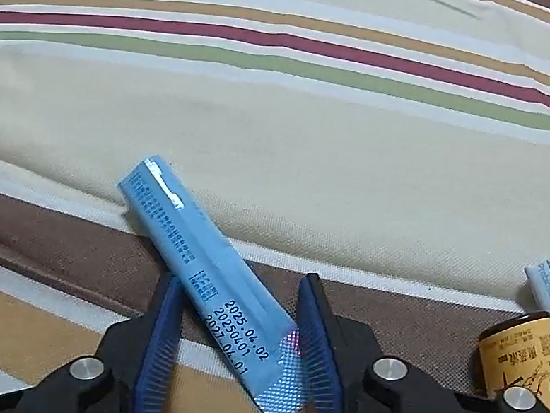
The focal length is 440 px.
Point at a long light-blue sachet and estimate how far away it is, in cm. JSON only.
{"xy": [253, 331], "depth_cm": 11.4}
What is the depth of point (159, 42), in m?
0.20
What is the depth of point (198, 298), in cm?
11.9
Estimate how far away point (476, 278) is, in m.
0.13
